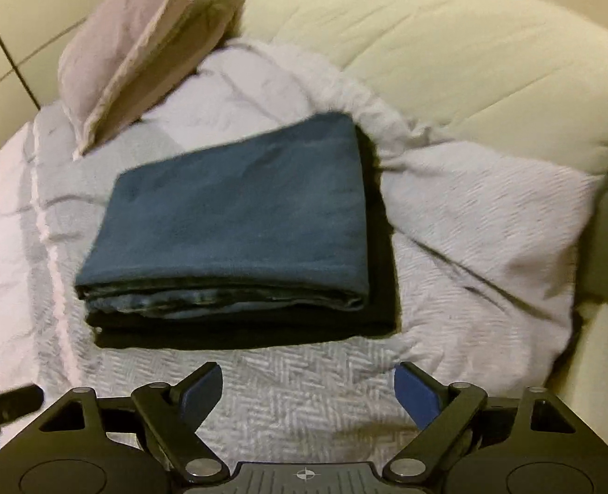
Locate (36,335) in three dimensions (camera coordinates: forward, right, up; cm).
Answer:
(37.6, -39.0, -11.8)

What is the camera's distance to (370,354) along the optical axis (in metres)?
0.284

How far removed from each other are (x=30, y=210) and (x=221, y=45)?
0.559 meters

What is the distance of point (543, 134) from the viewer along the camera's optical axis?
28.4cm

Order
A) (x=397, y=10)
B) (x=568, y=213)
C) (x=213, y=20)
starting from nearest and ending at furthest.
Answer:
(x=568, y=213) → (x=397, y=10) → (x=213, y=20)

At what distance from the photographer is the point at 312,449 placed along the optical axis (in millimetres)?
235

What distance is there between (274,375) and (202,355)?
0.081m

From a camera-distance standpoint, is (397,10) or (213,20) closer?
(397,10)

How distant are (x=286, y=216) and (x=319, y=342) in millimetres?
127

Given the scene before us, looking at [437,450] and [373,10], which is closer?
[437,450]

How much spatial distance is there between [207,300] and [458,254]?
23.4cm

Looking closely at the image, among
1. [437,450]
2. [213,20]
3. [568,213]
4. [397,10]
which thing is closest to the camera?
[437,450]

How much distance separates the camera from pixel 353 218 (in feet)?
1.089

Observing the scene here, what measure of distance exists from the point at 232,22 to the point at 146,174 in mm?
470

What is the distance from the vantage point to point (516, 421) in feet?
0.203

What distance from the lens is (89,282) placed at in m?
0.310

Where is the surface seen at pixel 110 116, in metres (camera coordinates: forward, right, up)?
(0.627, -0.417, 0.297)

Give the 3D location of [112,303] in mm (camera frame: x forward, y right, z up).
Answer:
(312, -198, -54)

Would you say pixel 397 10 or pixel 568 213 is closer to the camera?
pixel 568 213

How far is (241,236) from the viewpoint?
0.329 m

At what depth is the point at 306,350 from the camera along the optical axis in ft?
0.965

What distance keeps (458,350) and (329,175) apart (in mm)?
220

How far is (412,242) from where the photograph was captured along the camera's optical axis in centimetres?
34.2
